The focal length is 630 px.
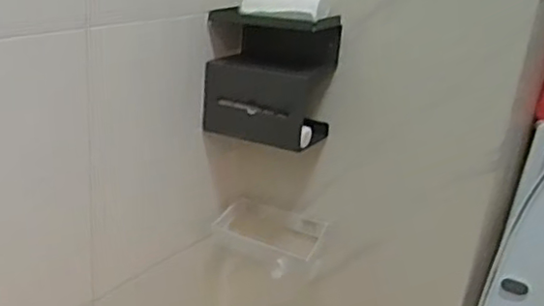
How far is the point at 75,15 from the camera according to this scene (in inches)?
30.15

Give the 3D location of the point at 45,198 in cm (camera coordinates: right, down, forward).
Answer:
(-29.6, 5.8, 78.6)

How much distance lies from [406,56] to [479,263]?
346 millimetres

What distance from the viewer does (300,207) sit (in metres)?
1.128

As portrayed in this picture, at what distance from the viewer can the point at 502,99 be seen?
0.943m

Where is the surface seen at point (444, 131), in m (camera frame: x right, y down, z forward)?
(0.257, -0.030, 1.013)

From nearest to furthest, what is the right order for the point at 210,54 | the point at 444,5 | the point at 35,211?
the point at 35,211 → the point at 444,5 → the point at 210,54

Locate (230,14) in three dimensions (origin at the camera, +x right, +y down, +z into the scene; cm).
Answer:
(-7.1, -22.6, 105.6)

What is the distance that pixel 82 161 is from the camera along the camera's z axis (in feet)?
2.723

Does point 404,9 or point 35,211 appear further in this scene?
point 404,9

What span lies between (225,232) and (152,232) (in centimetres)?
14.3

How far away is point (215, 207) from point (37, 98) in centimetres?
45.0

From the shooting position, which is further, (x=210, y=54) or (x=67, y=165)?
(x=210, y=54)

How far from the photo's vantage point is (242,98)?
1020 millimetres

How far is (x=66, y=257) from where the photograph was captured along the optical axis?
2.713ft

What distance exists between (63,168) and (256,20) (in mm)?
418

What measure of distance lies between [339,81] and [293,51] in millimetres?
88

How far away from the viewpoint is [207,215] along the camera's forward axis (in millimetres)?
1116

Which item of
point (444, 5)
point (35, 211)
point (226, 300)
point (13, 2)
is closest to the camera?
point (13, 2)

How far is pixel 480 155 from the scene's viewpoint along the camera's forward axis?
998 millimetres

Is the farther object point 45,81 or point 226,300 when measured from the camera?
point 226,300

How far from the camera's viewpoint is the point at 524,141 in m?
1.082

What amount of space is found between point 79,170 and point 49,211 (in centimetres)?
7.0
